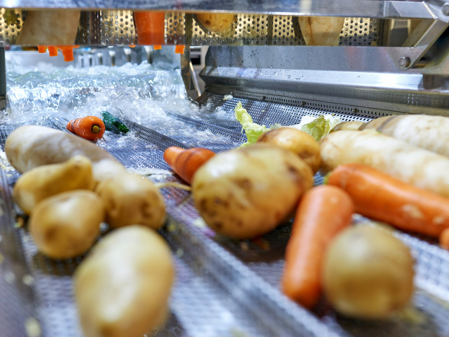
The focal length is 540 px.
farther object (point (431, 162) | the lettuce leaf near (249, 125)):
lettuce leaf near (249, 125)
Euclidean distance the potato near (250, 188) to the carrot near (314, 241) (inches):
2.6
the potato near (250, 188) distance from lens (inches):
17.6
